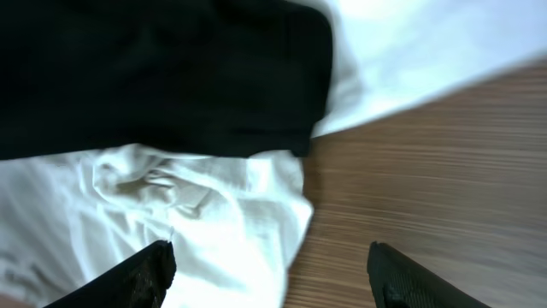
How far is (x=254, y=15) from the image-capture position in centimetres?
17.2

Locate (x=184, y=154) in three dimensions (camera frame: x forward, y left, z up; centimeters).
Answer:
(19.6, 6.1, -0.1)

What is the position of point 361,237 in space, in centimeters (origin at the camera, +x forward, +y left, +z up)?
(17.9, -5.9, -5.5)

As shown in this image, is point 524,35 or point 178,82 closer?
point 524,35

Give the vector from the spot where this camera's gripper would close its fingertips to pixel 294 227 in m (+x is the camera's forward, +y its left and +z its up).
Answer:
(0.091, -0.016, -0.015)

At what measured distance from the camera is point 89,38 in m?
0.199

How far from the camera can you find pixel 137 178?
0.669 ft

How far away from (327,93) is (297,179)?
0.057 meters

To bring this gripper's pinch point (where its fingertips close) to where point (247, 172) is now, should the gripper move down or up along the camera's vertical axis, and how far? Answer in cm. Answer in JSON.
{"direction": "up", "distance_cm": 2.2}

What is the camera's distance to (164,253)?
0.091 meters

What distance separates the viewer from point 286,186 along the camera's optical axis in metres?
0.181

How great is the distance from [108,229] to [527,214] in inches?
11.32

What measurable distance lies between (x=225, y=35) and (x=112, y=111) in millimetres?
102

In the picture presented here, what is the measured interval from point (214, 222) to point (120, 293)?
13.2 centimetres

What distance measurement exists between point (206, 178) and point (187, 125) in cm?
3.9

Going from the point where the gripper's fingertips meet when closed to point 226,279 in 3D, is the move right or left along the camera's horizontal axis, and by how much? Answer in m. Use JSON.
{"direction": "left", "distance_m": 0.033}

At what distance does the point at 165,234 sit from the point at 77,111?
4.54 inches

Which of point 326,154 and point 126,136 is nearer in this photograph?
point 326,154

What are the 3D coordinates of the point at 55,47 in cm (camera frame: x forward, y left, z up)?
(20.7, 16.2, 7.9)

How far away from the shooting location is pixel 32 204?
24.6 centimetres

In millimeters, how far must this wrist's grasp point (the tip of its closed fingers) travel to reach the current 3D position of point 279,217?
91

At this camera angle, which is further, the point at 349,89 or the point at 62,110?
the point at 62,110

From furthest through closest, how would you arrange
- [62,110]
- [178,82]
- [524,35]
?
1. [62,110]
2. [178,82]
3. [524,35]

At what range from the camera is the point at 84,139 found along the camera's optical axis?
8.28 inches

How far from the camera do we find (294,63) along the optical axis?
0.557 feet

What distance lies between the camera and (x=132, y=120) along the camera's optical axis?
0.657 ft

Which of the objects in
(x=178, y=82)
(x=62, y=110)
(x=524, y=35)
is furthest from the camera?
(x=62, y=110)
